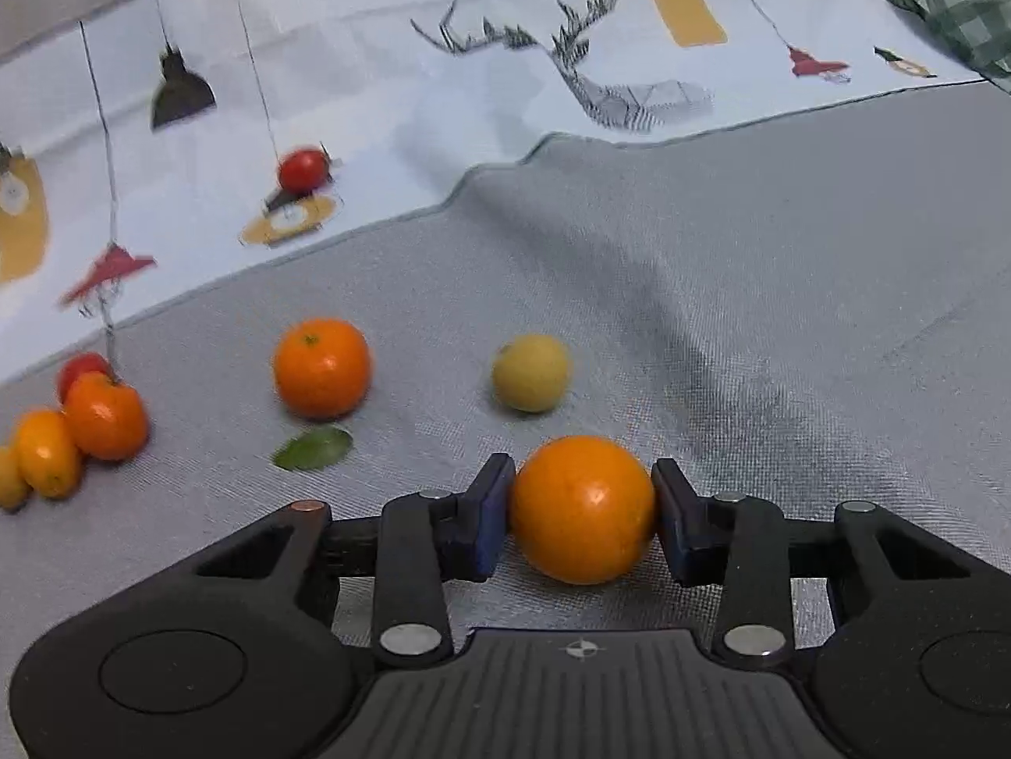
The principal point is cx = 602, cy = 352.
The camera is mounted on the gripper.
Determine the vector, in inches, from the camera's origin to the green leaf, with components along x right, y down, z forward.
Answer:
(-3.8, 1.6, 7.5)
